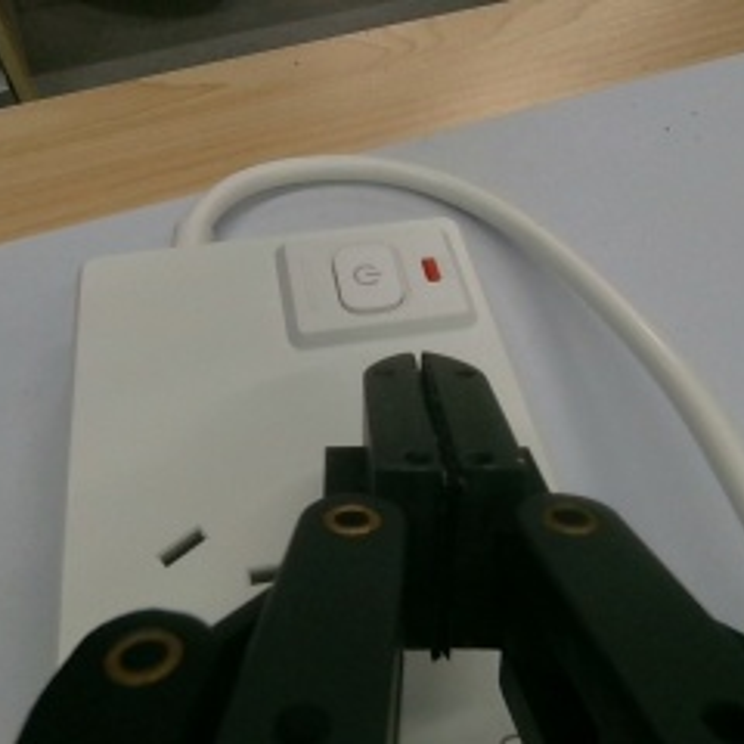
the square power button located at (373, 280) grip opening (inches) = 1.5
viewer distance to the square power button located at (373, 280) (inches) = 5.6
